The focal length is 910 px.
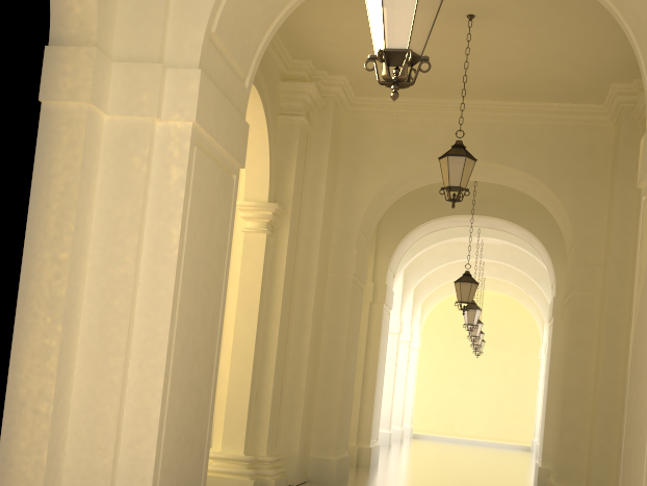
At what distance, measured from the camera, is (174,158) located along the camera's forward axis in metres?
7.30

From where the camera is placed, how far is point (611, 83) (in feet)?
46.4

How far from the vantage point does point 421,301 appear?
107 ft

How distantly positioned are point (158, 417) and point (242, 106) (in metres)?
3.15

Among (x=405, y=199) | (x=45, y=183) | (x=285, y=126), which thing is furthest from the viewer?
(x=405, y=199)

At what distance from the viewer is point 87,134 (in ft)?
23.2

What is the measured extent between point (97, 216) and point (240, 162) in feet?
5.80

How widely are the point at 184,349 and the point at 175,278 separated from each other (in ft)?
2.18

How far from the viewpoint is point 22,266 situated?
6944 mm

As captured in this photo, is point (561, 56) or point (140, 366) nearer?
point (140, 366)

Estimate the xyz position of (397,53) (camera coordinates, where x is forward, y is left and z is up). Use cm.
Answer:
(538, -43, 108)

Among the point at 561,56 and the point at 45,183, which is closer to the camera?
the point at 45,183

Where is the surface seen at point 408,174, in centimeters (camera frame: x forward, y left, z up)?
(1594, -146, 117)

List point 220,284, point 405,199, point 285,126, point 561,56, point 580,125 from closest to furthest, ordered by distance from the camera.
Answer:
1. point 220,284
2. point 561,56
3. point 285,126
4. point 580,125
5. point 405,199

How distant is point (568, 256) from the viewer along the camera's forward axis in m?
16.2

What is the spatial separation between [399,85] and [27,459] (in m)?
3.87

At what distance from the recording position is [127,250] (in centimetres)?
713

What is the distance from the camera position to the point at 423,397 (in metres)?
41.2

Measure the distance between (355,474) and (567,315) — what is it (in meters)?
5.18

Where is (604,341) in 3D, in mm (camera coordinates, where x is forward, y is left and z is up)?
(13647, -4210, -1487)

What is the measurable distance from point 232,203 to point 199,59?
1.57 meters

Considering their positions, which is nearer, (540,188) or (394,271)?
(540,188)

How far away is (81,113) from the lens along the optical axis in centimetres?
707
